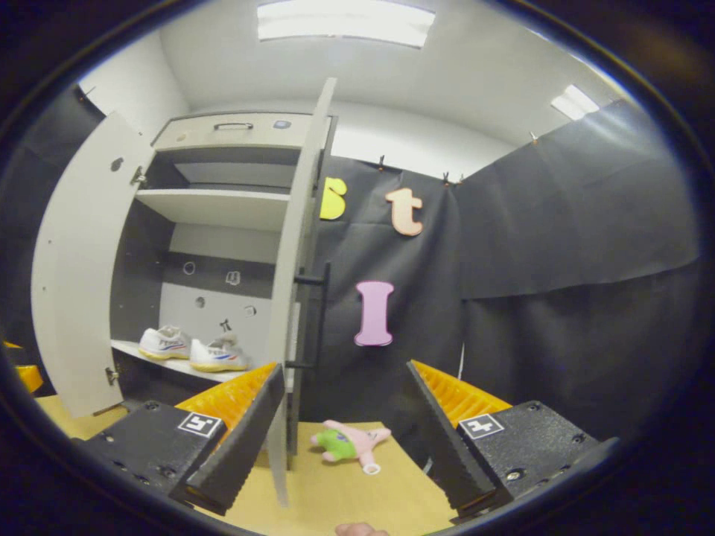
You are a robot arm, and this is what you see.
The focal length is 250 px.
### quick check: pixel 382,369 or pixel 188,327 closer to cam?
pixel 188,327

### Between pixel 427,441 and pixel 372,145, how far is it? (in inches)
60.9 inches

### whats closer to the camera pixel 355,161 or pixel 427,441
pixel 427,441

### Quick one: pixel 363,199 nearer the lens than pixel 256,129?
nope

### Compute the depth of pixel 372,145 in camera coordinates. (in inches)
51.0 inches

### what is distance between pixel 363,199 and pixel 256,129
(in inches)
27.5 inches

